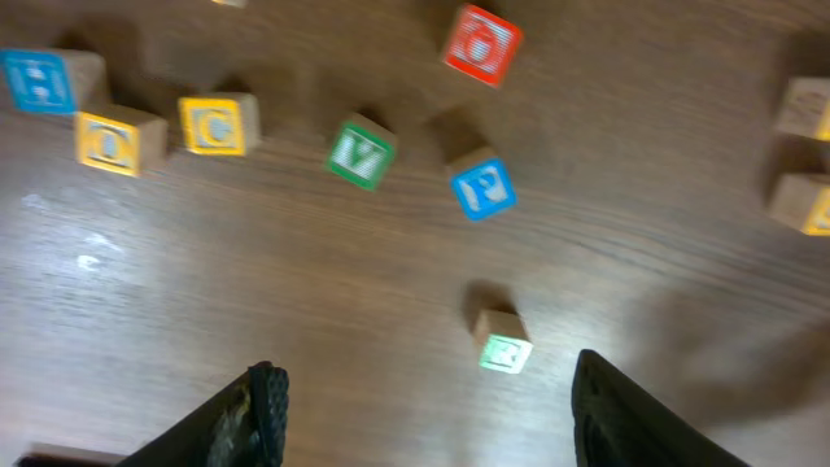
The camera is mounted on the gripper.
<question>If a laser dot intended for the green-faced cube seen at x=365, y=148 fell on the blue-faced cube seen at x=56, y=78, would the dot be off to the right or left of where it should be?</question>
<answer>left</answer>
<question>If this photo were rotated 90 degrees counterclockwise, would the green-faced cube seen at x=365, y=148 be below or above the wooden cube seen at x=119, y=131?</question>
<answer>above</answer>
